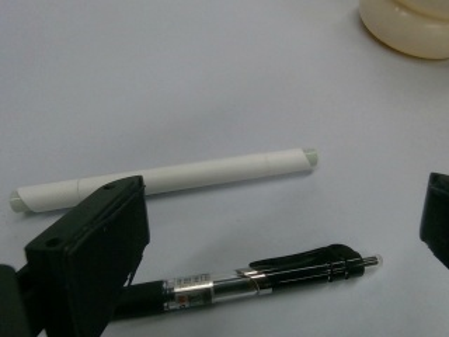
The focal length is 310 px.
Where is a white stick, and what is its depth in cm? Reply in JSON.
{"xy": [167, 177], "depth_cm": 15.0}
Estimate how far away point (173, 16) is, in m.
0.242
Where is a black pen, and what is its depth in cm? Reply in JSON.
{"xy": [264, 275], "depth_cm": 12.9}
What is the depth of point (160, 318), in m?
0.125
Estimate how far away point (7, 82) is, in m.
0.186
